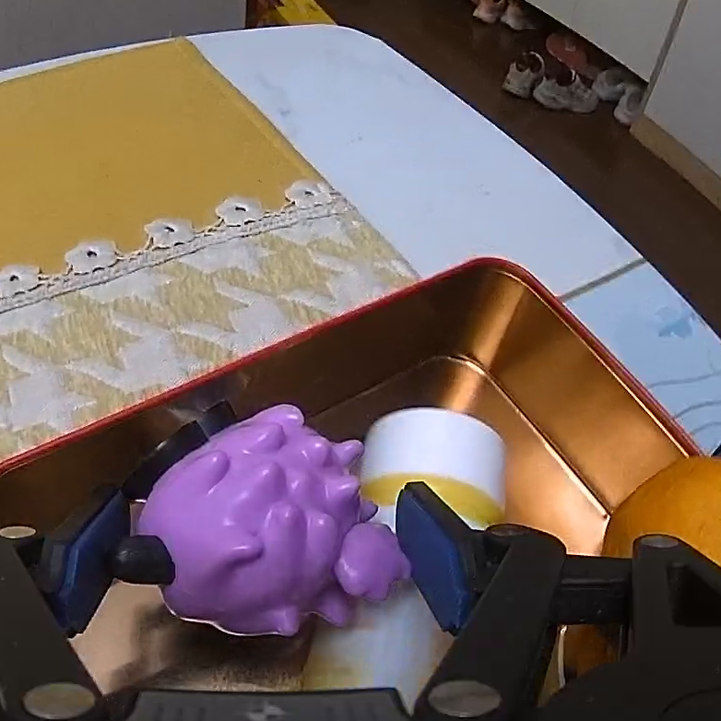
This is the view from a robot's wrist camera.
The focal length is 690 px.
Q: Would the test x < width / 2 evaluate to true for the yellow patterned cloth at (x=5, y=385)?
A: yes
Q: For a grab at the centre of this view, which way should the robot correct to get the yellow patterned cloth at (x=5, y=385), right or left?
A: left
